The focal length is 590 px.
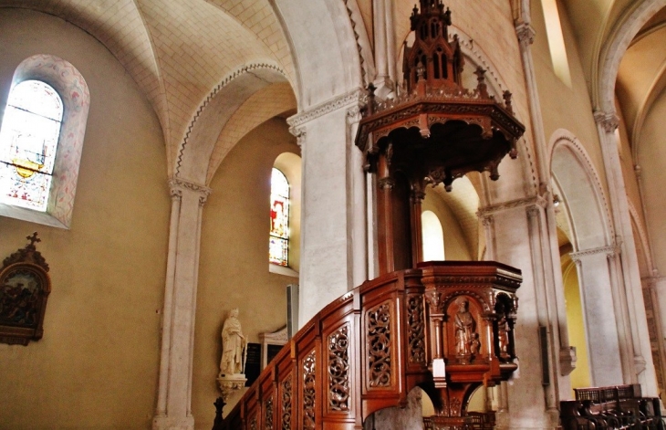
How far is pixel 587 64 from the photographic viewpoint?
47.3 ft

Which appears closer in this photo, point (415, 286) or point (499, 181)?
point (415, 286)

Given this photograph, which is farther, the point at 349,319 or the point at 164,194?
the point at 164,194

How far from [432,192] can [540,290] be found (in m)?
7.52

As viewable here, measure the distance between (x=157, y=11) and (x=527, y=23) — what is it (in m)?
6.59

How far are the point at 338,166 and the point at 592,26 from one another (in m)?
10.7

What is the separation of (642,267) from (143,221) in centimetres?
1414

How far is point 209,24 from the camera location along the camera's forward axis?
9109 mm

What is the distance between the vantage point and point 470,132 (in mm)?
5809

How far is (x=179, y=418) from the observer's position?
9.40m

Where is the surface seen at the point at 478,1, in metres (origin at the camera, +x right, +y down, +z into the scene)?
(2.33, -3.42, 9.45)

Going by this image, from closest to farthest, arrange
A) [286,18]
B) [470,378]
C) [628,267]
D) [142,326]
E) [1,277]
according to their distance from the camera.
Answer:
[470,378] → [286,18] → [1,277] → [142,326] → [628,267]

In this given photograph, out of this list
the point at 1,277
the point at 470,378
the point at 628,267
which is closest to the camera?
the point at 470,378

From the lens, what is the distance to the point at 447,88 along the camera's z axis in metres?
5.39

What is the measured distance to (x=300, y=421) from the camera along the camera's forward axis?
4.60 metres

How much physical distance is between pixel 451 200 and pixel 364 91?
11.1 meters

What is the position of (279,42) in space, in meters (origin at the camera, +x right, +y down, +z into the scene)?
(-0.74, -2.39, 8.20)

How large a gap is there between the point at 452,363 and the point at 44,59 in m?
7.97

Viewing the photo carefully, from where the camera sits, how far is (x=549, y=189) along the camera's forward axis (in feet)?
32.6

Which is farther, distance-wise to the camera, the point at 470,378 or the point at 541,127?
the point at 541,127

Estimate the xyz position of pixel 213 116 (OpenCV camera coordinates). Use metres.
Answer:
(-2.11, -1.74, 10.46)

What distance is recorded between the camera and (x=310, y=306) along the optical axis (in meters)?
5.90

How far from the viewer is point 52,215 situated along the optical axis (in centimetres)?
889
